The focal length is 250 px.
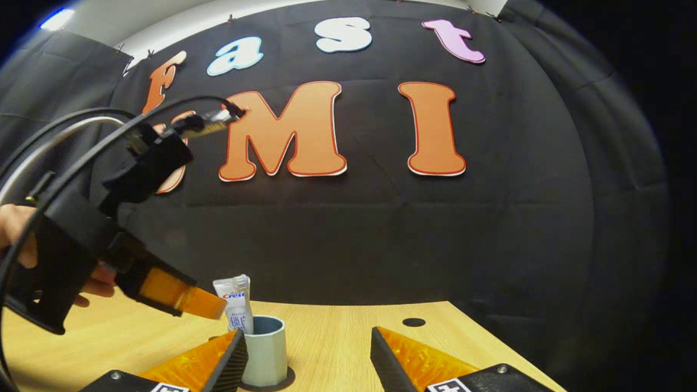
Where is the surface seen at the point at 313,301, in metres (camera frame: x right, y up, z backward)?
(-0.091, -0.332, -0.622)

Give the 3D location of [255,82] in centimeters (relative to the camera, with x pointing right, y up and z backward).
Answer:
(-27.4, 42.9, -67.7)

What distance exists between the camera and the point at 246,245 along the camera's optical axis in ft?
2.119

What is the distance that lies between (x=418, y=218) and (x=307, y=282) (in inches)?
14.00

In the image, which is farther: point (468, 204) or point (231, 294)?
point (468, 204)

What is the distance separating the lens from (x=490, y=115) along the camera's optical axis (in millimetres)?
601

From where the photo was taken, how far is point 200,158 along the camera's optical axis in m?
0.680

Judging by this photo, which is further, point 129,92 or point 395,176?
point 129,92

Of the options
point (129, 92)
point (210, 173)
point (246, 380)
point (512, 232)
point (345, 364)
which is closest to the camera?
point (246, 380)

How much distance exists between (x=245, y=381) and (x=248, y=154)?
0.628m

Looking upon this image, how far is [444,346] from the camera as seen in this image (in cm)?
34.0

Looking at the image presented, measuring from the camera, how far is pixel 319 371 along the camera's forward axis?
0.904 feet

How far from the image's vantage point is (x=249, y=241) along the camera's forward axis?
646mm

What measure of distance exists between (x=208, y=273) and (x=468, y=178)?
838mm

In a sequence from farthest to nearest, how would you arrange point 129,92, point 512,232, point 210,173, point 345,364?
point 129,92 > point 210,173 > point 512,232 > point 345,364

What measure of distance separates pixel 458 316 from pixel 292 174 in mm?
587

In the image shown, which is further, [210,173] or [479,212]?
[210,173]

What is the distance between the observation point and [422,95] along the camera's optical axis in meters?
0.622

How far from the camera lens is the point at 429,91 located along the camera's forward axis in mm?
622

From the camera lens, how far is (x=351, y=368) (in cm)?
28.6

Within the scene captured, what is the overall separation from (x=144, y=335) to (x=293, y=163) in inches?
23.34

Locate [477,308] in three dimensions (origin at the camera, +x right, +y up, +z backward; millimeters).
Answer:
(399, -345, -578)

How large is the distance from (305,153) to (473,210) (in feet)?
1.562
